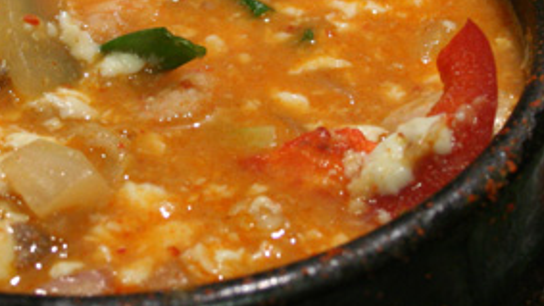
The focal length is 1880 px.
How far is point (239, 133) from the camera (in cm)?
32.2
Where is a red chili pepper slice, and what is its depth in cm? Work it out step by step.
Location: (460, 116)
Opposite edges: (404, 210), (485, 35)
Size in the image = √((485 − 404)² + (210 − 35)²) = 193 px
Actual size ≈ 3.2 cm
Depth = focal length × actual size / size in the image = 1880 × 3.2 / 193 = 31.2 cm
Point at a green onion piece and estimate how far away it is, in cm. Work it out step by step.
Location: (154, 47)
Opposite edges: (102, 43), (204, 52)
Size in the image = √((204 − 102)² + (52 − 43)²) = 102 px
Actual size ≈ 1.8 cm
Depth = focal length × actual size / size in the image = 1880 × 1.8 / 102 = 33.2 cm
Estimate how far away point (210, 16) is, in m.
0.35
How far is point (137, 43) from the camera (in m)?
0.33
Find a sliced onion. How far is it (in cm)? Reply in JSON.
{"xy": [29, 39], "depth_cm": 33.0}
